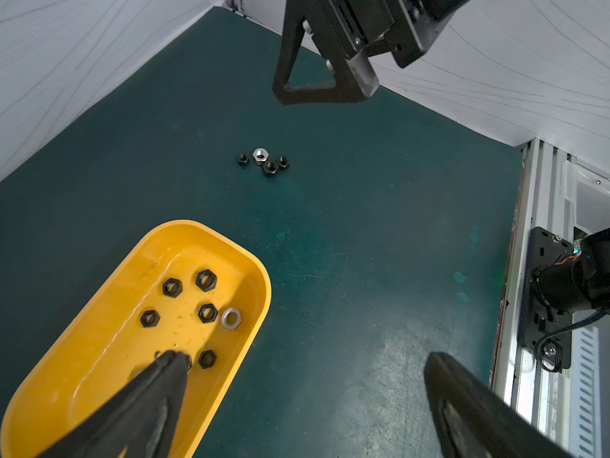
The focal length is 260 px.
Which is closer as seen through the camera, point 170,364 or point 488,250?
point 170,364

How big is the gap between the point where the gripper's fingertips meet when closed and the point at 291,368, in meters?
0.253

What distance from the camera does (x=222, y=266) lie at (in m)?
0.352

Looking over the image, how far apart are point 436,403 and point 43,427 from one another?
1.158ft

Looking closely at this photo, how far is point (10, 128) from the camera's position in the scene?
0.346 meters

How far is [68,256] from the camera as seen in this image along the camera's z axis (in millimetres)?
333

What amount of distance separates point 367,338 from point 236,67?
497 millimetres

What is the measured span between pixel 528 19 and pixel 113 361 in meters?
0.724

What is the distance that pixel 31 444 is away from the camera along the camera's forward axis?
23.3 centimetres

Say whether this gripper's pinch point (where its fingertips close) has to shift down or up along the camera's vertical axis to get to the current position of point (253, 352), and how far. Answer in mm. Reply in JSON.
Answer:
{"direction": "down", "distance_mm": 95}

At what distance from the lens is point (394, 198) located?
42.7 centimetres

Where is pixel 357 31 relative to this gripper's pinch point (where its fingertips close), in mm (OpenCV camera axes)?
(28, -148, 40)

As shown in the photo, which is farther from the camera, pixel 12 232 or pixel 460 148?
pixel 460 148

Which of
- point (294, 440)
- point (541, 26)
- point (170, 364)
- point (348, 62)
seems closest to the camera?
point (170, 364)

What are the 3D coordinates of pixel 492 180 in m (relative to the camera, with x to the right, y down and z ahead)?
(0.341, -0.083, 0.465)

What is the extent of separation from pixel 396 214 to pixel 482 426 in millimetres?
369

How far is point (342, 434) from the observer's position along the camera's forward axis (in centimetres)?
30.5

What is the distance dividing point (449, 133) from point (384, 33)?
1.450 feet

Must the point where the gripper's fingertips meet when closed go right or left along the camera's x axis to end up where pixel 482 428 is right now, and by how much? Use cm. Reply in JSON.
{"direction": "right", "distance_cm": 4.7}

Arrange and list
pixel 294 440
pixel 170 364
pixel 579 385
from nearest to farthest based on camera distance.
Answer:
pixel 170 364 < pixel 294 440 < pixel 579 385

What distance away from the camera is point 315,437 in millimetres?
301

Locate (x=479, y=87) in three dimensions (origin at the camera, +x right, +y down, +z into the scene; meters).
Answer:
(0.340, -0.258, 0.490)

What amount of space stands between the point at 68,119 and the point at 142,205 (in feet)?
0.643

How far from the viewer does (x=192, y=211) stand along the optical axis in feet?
1.232

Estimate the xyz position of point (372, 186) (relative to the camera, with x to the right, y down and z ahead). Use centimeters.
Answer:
(11.4, -6.8, 42.9)

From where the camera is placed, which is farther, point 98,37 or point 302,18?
point 98,37

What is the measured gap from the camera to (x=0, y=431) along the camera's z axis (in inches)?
8.59
